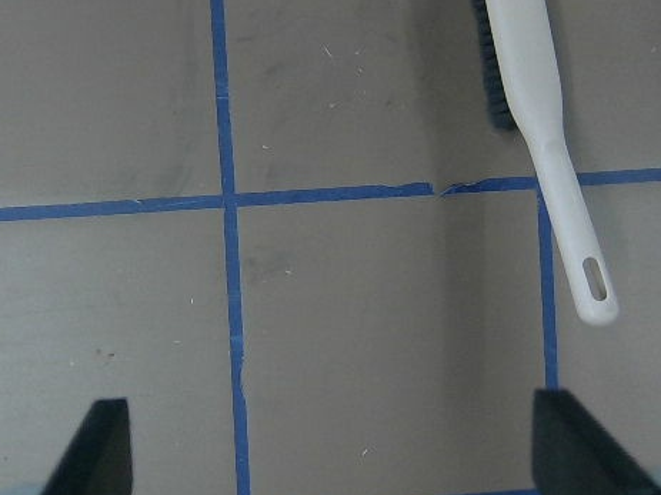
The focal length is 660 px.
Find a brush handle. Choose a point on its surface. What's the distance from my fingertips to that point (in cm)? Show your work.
Where the fingertips would meet: at (326, 409), depth ≈ 16.0 cm
Brush handle: at (577, 240), depth ≈ 42.2 cm
Ahead = object depth - fingertip depth = 42.2 - 16.0 = 26.2 cm
Right of the fingertips ≈ 18.0 cm
Down from the fingertips ≈ -1.3 cm
Straight-line distance = sqrt(ahead^2 + right^2 + down^2) = sqrt(26.2^2 + 18.0^2 + (-1.3)^2) = 31.8 cm
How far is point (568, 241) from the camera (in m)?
0.424
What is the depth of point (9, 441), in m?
0.486
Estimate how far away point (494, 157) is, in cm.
49.8
